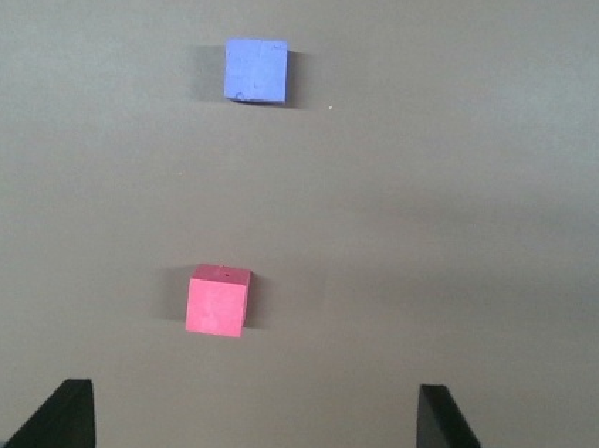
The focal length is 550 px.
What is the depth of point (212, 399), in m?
0.660
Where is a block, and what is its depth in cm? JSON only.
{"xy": [219, 287], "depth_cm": 58.3}
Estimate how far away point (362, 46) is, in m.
0.599
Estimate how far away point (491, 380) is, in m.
0.658
